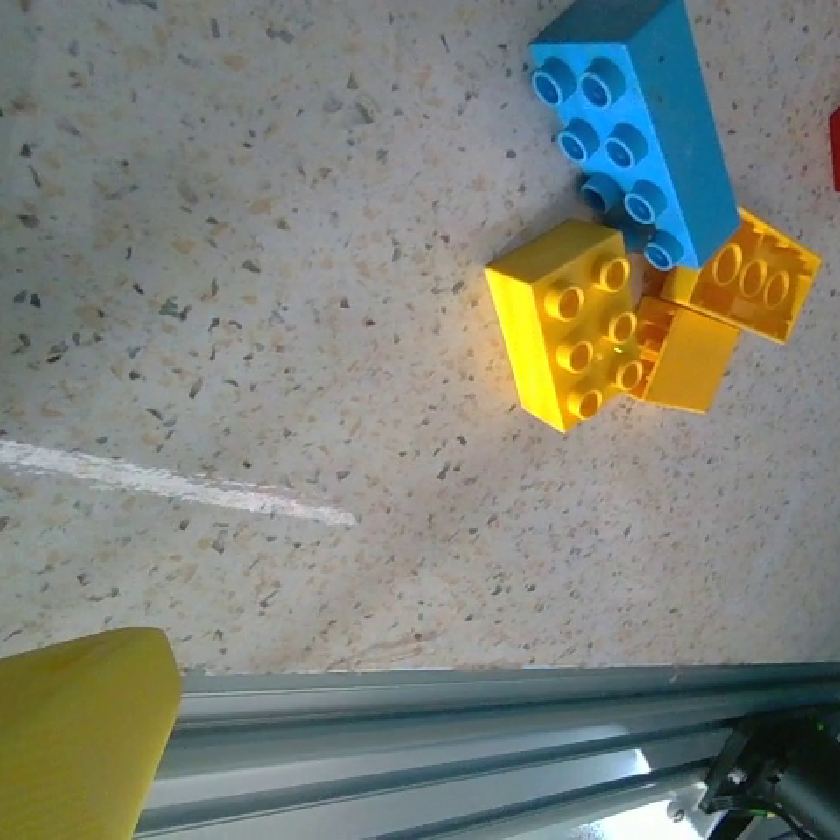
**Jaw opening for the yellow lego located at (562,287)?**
3.6 centimeters.

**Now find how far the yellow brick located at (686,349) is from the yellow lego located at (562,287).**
6.9 centimeters.

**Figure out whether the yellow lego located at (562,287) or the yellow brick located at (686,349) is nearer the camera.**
The yellow lego.

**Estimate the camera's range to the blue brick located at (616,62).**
14.3 centimeters.

